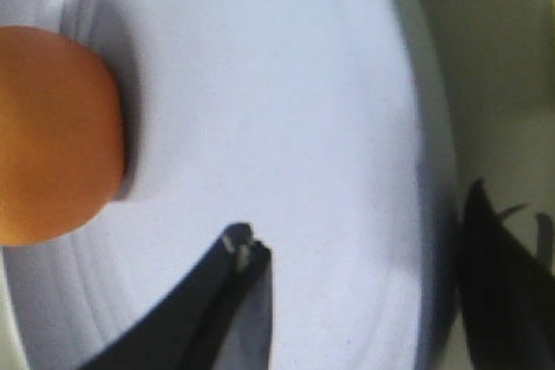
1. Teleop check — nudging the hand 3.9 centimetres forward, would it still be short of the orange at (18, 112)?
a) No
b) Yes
b)
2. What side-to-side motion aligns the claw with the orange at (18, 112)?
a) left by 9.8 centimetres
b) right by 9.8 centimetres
a)
